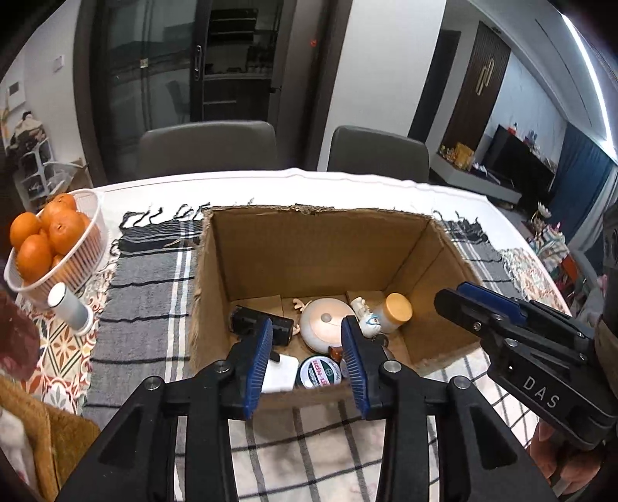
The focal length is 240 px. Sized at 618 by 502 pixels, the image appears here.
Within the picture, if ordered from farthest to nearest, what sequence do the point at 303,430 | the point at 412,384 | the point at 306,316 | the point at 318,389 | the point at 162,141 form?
the point at 162,141 → the point at 306,316 → the point at 303,430 → the point at 318,389 → the point at 412,384

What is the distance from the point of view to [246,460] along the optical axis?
17.3 centimetres

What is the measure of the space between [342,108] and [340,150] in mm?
801

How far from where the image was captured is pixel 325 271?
27.6 centimetres

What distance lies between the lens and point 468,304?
115 mm

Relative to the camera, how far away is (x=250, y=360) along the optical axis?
84 millimetres

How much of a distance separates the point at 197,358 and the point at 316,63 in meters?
1.533

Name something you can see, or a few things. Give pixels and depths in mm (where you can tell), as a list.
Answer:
- round tin (319, 371): 231 mm
- small white cylinder (69, 309)
- wooden-lidded jar (398, 309): 268 mm
- open cardboard box (316, 247): 240 mm
- small white figurine (367, 316)

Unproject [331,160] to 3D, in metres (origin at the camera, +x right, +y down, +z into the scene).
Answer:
(0.071, -0.287, 0.620)

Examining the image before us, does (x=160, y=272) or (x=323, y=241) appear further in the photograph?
(x=160, y=272)

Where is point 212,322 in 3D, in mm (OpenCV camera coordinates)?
(-69, 45, 163)

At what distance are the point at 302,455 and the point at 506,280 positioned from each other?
0.568 metres

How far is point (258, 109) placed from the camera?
8.507 feet

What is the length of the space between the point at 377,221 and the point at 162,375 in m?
0.291

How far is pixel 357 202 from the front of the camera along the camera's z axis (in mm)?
506

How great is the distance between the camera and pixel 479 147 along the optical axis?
2203mm

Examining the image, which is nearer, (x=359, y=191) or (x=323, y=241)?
(x=323, y=241)

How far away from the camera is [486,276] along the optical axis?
1.371 ft
